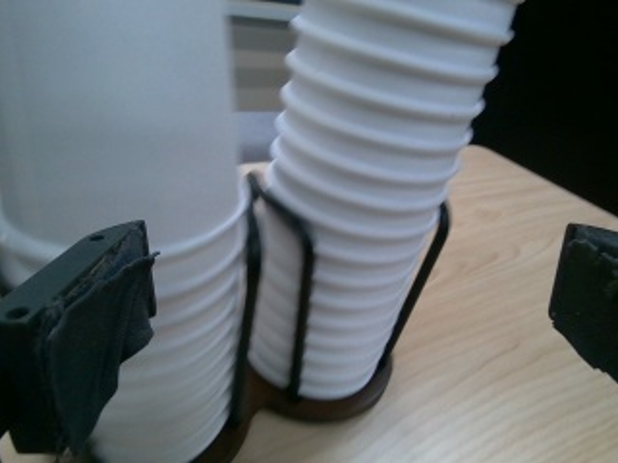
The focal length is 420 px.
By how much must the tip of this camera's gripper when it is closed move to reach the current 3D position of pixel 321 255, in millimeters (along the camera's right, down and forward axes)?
(-4, 3, 76)

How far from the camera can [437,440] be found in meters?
0.244

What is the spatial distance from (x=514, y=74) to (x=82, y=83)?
1.595 m

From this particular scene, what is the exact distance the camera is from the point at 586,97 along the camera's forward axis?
1192 millimetres

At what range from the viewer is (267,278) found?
0.215 m

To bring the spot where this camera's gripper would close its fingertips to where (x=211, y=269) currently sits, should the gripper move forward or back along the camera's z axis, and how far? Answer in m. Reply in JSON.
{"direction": "forward", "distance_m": 0.037}

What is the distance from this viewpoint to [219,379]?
0.190m

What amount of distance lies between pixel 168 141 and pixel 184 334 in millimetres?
73

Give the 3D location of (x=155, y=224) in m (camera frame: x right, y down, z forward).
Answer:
(-0.049, -0.002, 0.133)

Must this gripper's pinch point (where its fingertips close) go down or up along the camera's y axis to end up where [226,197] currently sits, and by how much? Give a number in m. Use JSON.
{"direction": "up", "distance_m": 0.020}

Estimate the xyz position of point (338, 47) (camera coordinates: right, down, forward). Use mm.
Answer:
(11, -66, 149)

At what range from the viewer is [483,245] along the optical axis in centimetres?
44.1

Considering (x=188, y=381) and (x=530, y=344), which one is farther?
(x=530, y=344)

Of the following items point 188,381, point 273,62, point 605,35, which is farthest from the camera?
point 273,62

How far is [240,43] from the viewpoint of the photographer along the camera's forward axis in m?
1.550

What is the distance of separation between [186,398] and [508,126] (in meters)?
1.551

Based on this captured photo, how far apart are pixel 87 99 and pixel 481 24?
0.420 ft

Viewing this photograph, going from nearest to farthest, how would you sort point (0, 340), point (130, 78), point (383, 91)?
point (0, 340)
point (130, 78)
point (383, 91)

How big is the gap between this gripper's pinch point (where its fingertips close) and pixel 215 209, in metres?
0.056

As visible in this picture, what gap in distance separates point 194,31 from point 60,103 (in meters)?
0.042

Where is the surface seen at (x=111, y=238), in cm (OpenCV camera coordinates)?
(-3.8, 0.1, 8.0)

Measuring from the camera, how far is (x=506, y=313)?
35.1cm

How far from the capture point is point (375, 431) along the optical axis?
9.60 inches

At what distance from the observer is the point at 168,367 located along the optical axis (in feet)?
0.526

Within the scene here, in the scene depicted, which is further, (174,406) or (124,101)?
(174,406)

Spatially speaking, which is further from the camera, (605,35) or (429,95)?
(605,35)

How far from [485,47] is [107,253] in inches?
5.66
